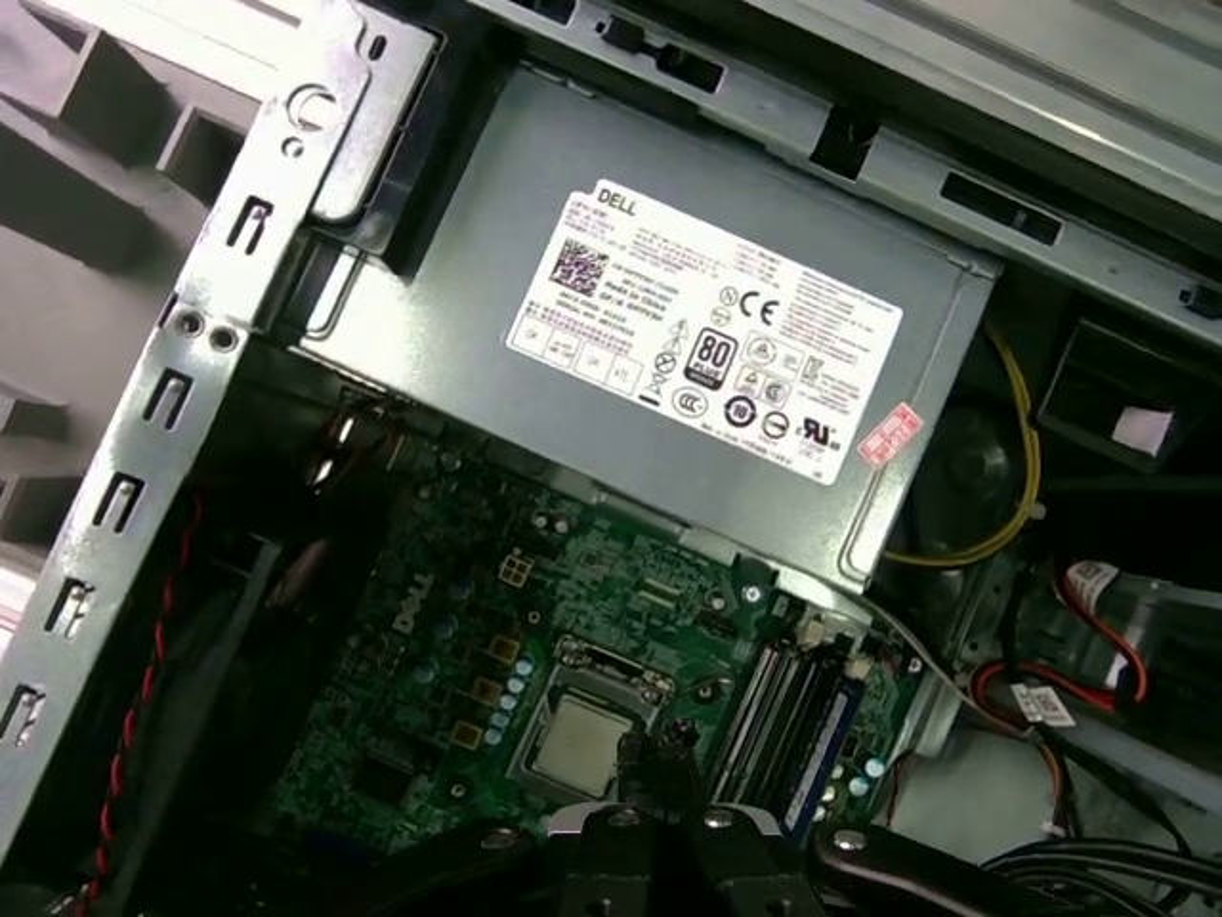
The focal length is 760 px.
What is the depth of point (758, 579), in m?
0.307
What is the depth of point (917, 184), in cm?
15.7
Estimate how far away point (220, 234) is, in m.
0.148
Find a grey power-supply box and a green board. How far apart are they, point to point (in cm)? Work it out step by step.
Grey power-supply box: pixel (573, 211), depth ≈ 16.4 cm
Green board: pixel (411, 726), depth ≈ 29.9 cm
Difference in the image plane ≈ 17.3 cm
Depth difference = 29.9 − 16.4 = 13.5 cm
Distance = √(difference in the image plane² + depth difference²) = √(17.3² + 13.5²) = 21.9 cm
